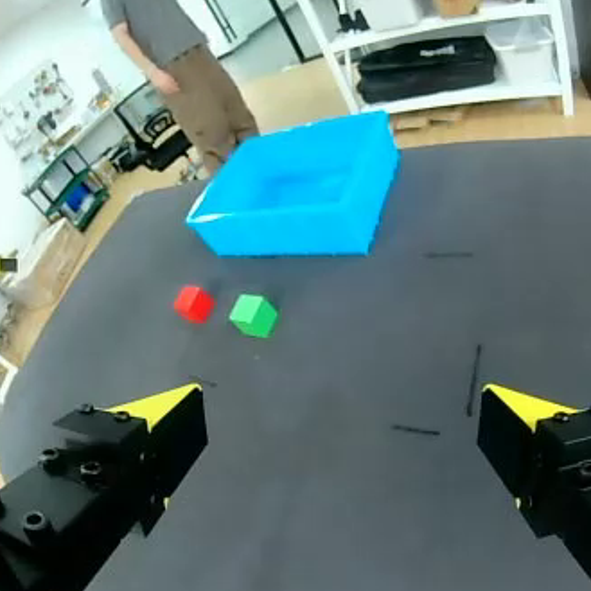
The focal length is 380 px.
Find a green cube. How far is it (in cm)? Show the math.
Pixel: (254, 313)
Edges: (234, 305), (274, 326)
Apparent size = √((274 - 234)² + (326 - 305)²) = 45 px
True size ≈ 4.5 cm
Distance from the camera = focal length · true size / apparent size = 380 · 4.5 / 45 = 38.0 cm
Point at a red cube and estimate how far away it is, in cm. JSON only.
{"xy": [193, 304], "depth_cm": 40.2}
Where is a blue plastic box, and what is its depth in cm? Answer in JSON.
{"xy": [300, 191], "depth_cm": 50.6}
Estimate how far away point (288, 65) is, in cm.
355.1
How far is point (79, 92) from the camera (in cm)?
311.0
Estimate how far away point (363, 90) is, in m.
1.836
